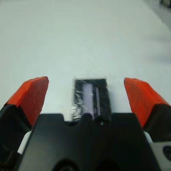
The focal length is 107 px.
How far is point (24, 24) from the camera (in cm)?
42.2
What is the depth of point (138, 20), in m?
0.417
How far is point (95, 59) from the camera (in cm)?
26.5
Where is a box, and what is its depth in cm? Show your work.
Position in the image: (91, 97)
Edges: (73, 100), (109, 100)
Size in the image = 109 − 73 = 36 px
Physical size ≈ 5.6 cm
Depth = focal length × physical size / size in the image = 107 × 5.6 / 36 = 16.6 cm
